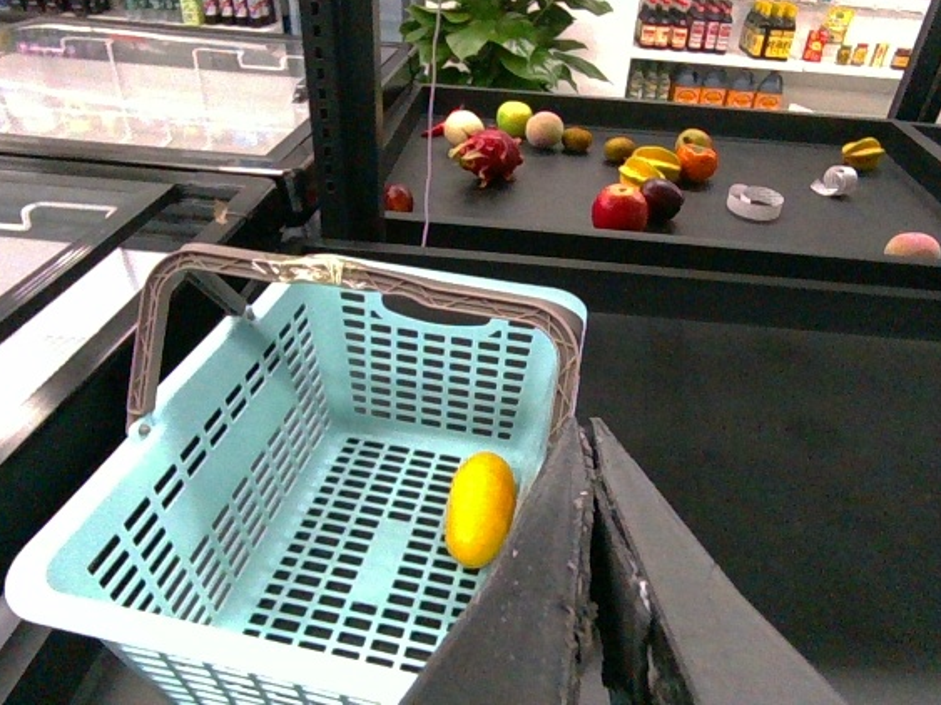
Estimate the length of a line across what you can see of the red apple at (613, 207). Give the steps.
Real size ~ 9.3 cm
Edges: (592, 207), (647, 207)
Size in the image = 647 - 592 = 55 px
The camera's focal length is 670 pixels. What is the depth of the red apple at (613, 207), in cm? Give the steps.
Distance from the camera = focal length * real size / size in the image = 670 * 9.3 / 55 = 113.3 cm
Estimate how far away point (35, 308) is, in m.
0.633
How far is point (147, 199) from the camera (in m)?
0.836
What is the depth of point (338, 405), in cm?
70.7
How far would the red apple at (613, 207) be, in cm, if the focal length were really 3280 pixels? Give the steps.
Distance from the camera = focal length * real size / size in the image = 3280 * 9.3 / 55 = 554.6 cm
